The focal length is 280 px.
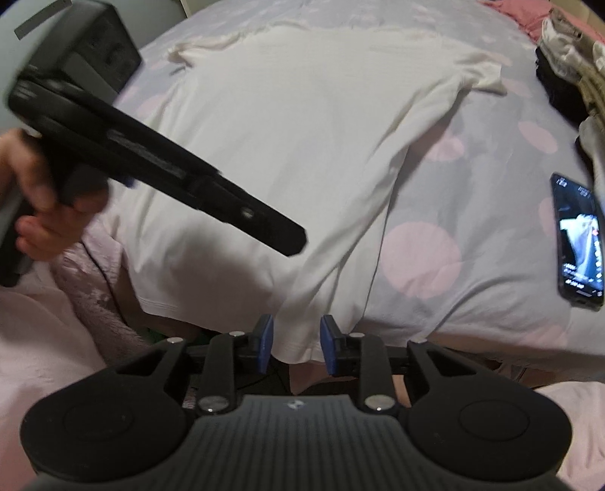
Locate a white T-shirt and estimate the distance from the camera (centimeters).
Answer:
(302, 113), 33.1 centimeters

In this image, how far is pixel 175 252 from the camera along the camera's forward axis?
272 millimetres

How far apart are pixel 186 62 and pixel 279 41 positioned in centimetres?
20.3

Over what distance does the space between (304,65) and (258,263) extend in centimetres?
36.8

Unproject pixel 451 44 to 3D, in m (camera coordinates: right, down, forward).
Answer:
(0.274, -0.377, 0.344)

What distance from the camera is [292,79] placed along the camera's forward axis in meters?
0.383

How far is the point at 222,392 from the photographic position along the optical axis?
0.061m

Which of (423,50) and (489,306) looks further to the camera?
(423,50)

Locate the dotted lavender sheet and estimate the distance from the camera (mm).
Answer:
(453,189), 250 mm

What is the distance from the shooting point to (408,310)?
0.712 ft

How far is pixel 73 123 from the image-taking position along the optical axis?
0.239ft

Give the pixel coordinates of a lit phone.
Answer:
(578, 245)

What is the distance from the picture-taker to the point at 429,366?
0.071 meters

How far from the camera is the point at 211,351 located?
8.4cm

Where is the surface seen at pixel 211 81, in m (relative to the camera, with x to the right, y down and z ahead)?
(-0.149, -0.301, 0.409)

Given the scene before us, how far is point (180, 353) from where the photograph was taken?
0.261 ft

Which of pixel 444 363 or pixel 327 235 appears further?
pixel 327 235

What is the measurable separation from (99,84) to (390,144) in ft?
0.882

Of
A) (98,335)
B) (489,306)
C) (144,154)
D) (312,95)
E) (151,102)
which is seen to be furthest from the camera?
(151,102)

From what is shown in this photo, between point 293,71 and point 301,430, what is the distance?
1.591 ft
